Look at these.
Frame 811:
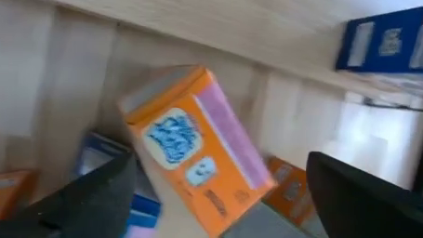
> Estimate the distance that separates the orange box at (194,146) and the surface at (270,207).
0.099 m.
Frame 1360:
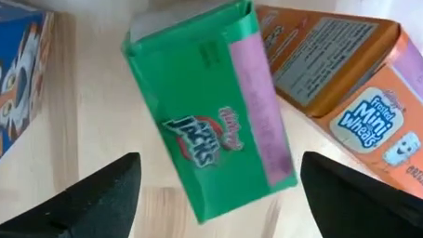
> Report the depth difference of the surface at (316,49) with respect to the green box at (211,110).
0.029 m.
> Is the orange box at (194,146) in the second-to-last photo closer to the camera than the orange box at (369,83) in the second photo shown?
Nope.
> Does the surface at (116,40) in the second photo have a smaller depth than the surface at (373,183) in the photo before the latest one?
Nope.
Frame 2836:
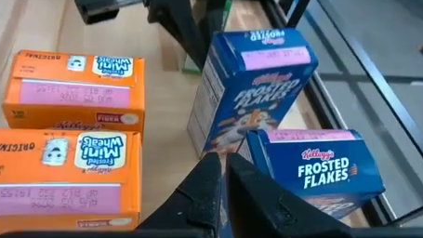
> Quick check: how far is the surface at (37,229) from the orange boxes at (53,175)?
0.023 m.
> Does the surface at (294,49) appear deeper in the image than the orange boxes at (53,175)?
Yep.
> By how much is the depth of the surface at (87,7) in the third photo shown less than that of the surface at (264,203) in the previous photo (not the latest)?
0.054 m.
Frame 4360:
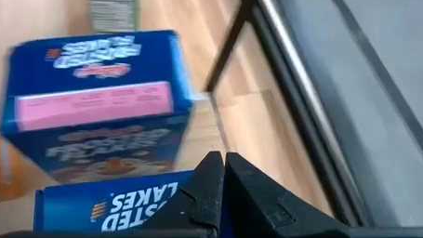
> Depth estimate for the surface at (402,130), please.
1.462 m.
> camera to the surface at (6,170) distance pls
0.182 m.
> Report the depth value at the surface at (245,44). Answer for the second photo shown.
0.092 m.
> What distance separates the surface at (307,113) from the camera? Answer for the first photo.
0.301 m.
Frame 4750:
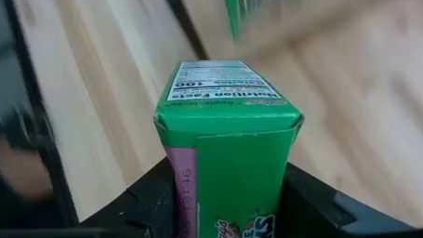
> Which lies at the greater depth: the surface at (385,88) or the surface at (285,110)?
The surface at (385,88).
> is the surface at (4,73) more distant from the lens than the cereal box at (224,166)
Yep.
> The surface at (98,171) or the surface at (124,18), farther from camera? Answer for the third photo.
The surface at (124,18).
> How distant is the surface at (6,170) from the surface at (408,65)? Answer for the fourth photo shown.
1.913 m.
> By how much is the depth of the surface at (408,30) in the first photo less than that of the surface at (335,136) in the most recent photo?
0.138 m.
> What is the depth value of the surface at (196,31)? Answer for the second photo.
0.089 m.
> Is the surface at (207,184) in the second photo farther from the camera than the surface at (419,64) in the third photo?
Nope.
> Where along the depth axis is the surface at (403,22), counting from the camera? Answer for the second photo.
0.239 m.
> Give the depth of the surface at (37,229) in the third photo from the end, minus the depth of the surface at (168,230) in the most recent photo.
0.046 m.
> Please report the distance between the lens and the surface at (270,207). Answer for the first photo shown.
0.208 m.
